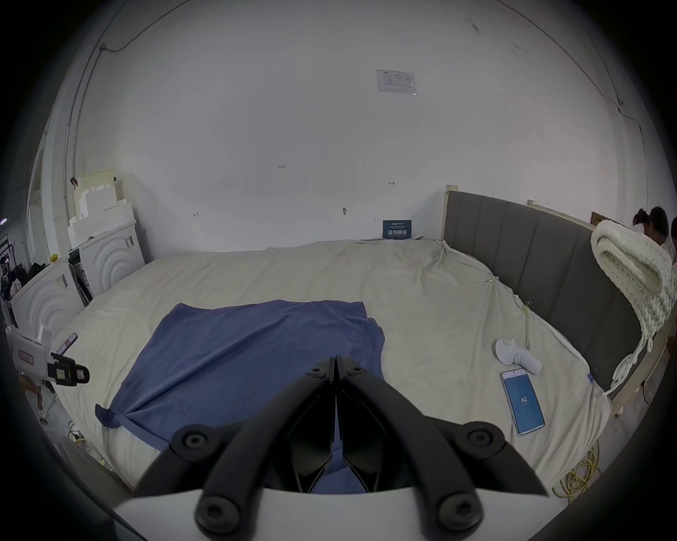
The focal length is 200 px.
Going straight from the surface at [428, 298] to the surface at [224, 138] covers 52.7 inches.
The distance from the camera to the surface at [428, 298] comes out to 22.1 inches.
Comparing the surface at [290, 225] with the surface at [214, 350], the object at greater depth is the surface at [290, 225].
